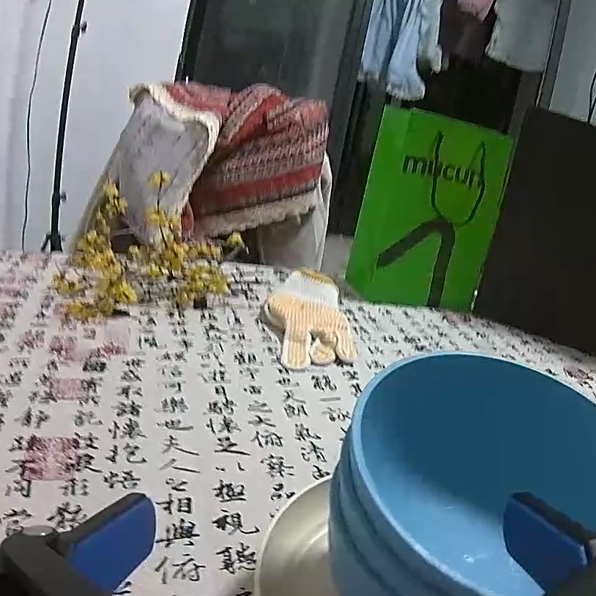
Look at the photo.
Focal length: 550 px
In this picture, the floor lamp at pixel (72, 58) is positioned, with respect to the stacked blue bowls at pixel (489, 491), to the left.
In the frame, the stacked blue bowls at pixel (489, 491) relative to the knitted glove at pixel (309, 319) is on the right.
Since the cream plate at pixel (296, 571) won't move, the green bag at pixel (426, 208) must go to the left in the image to meet it.
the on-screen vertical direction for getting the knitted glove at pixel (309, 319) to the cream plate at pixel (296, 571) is down
